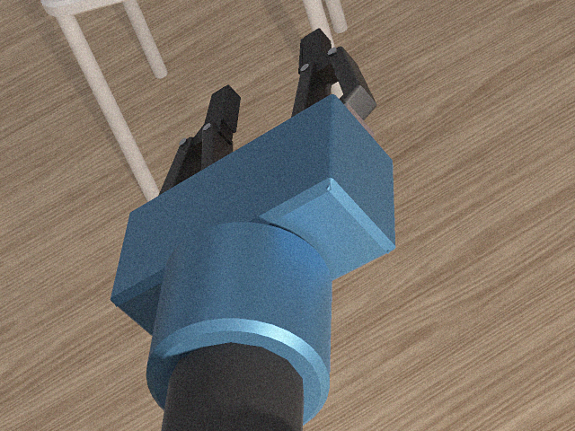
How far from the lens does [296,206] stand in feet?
1.41

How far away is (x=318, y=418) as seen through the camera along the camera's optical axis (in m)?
1.70

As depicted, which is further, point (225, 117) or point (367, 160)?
point (225, 117)

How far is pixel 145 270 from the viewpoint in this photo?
46.6cm

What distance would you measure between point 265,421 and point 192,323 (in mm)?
44

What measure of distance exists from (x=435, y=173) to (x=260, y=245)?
1589 millimetres

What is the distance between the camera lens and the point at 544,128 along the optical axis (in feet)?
6.54

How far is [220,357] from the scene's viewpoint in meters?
0.39

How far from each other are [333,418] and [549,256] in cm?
42.0

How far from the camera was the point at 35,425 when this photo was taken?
6.027 ft

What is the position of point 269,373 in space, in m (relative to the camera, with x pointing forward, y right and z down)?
(0.393, -0.006, 0.053)

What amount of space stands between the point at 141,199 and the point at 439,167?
55.1cm

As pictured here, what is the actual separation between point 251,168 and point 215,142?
0.07 meters

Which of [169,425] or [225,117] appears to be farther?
[225,117]

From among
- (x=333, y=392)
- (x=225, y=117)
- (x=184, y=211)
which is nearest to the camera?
(x=184, y=211)

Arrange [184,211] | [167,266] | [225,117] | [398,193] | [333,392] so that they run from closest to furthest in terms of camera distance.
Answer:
1. [167,266]
2. [184,211]
3. [225,117]
4. [333,392]
5. [398,193]

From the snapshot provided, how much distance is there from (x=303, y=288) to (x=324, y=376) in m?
0.03

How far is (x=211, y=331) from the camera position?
0.40 meters

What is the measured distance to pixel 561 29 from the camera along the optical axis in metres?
2.16

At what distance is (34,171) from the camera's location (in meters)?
2.29

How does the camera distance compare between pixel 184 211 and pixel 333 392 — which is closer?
pixel 184 211

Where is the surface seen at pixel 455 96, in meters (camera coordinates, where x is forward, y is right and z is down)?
(2.112, 0.303, -0.215)

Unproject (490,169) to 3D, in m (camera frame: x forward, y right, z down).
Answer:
(1.960, 0.341, -0.078)
